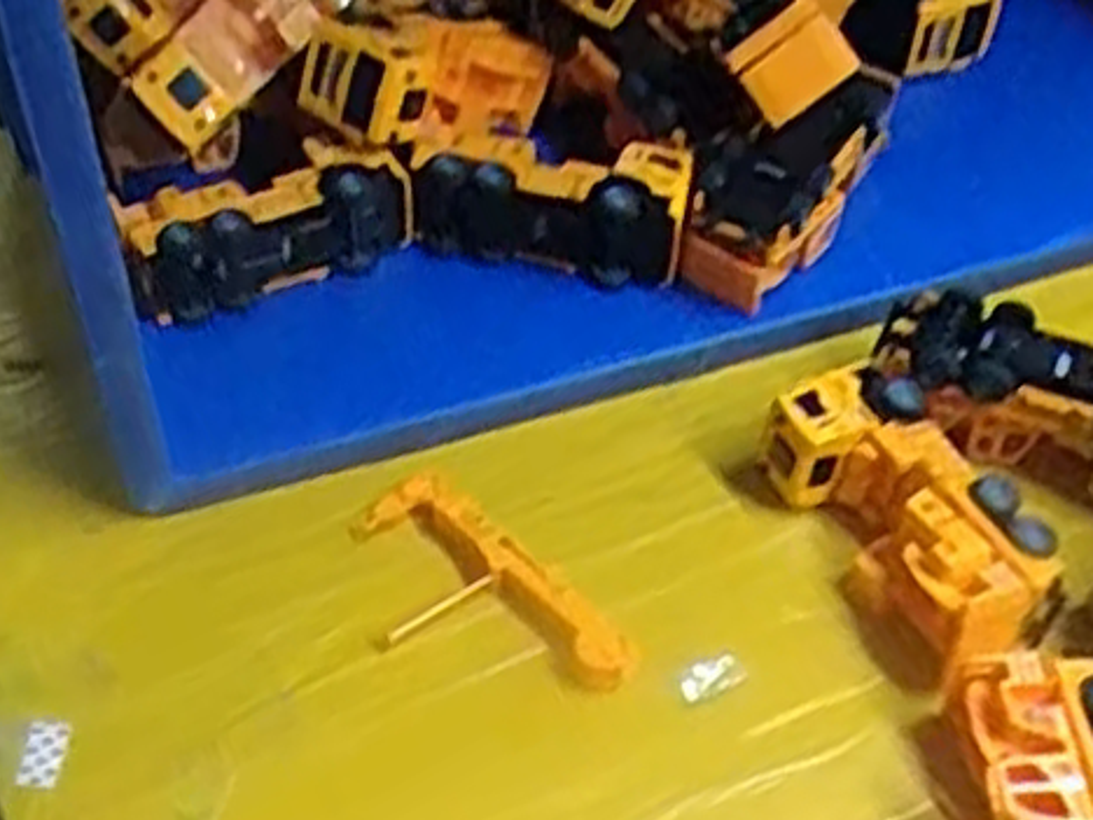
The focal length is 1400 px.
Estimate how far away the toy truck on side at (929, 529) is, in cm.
43.4
